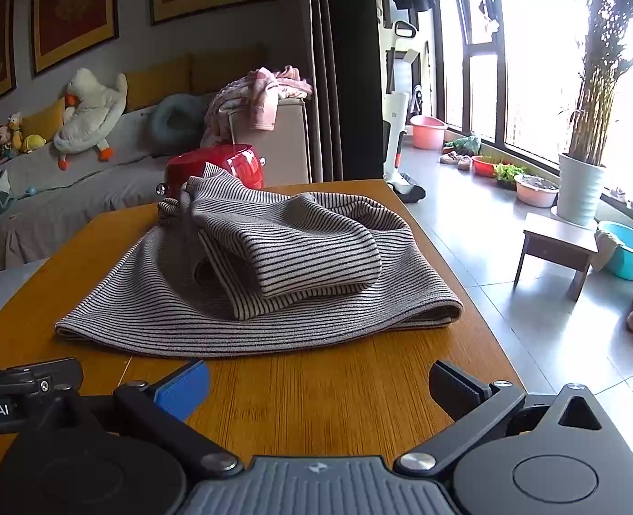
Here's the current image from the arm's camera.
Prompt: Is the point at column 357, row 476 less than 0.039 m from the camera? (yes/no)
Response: No

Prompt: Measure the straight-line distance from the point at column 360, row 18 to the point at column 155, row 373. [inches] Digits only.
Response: 62.6

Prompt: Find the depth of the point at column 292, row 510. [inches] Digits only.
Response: 1.7

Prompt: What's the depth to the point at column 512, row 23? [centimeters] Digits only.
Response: 196.9

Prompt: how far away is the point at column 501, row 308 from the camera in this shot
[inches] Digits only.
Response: 41.7

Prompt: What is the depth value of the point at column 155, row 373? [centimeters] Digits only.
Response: 20.7

